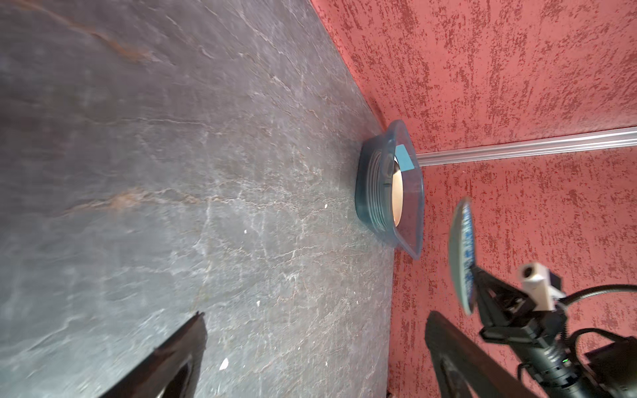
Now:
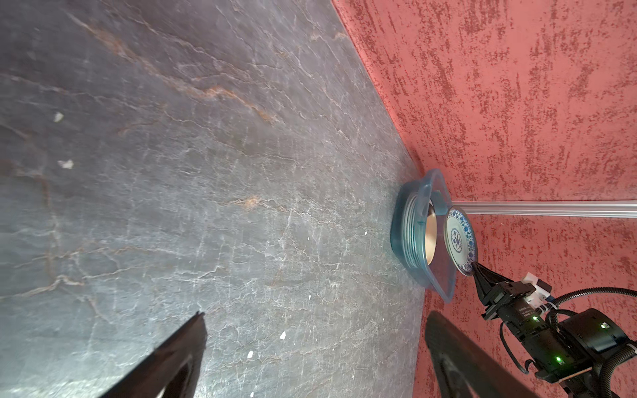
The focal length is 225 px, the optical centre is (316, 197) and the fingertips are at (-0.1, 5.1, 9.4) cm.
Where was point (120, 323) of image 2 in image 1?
out of view
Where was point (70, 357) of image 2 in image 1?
out of view
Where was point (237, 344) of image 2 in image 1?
out of view
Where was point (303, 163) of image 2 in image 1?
[220, 127]
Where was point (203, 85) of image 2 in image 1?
out of view
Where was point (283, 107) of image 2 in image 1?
[166, 38]
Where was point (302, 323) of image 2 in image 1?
[251, 338]
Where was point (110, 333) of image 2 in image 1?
out of view
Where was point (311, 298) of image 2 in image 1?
[261, 303]
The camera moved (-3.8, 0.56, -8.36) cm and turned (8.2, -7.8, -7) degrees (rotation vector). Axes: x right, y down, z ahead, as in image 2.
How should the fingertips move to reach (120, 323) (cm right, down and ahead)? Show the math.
Same point in image 1: out of view, so can't triangulate
Depth by eye ≈ 17.1 cm
Right of the camera ≈ -15.0 cm
Down from the camera ≈ 9.0 cm
From the fingertips = (right, down, depth) − fingertips = (-15.0, 9.0, 17.1) − (-0.1, 5.1, 9.4) = (-14.9, 3.9, 7.7) cm
Would closing now pinch that exact spot? no
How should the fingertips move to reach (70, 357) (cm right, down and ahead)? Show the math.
Same point in image 1: out of view, so can't triangulate
Depth by eye ≈ 15.2 cm
Right of the camera ≈ -16.7 cm
Down from the camera ≈ 10.2 cm
From the fingertips = (right, down, depth) − fingertips = (-16.7, 10.2, 15.2) − (-0.1, 5.1, 9.4) = (-16.6, 5.1, 5.8) cm
Would closing now pinch that exact spot? no
